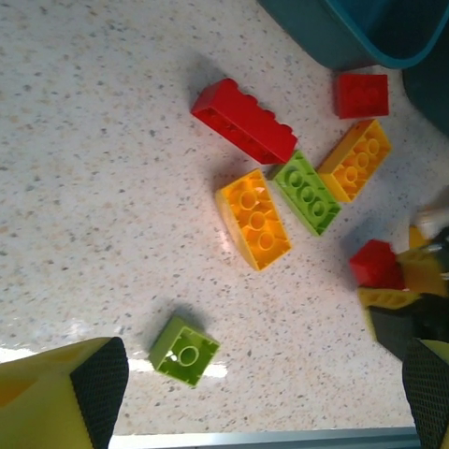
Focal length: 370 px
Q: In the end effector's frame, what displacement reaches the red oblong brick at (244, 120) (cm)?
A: left 1.3, up 2.9, forward 15.6
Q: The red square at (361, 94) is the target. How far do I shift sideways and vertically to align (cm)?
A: right 7.2, up 3.5
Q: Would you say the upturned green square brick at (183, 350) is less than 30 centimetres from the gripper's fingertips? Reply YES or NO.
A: YES
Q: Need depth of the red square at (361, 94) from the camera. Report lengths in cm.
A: 27.8
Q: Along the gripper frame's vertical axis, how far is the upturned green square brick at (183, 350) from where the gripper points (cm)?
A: down 10.5
